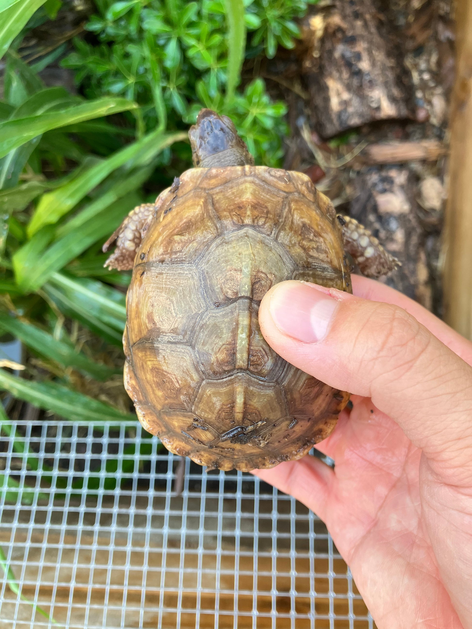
Input: Between the spot at <35, 273> and the turtle shell @ <219, 319>, which is nearer the lens?
Output: The turtle shell @ <219, 319> is nearer.
Input: So how far is the spot at <364, 469> from the turtle shell @ <219, 319>, in centimetres?
Output: Around 11.4 centimetres, point to point.
Input: Please give distance of the spot at <35, 273> from the spot at <369, 413>. (in centimetres)
Output: It comes to 18.4 centimetres.
Input: More than 10 centimetres between the camera and the spot at <364, 469>? Yes or no?
Output: yes
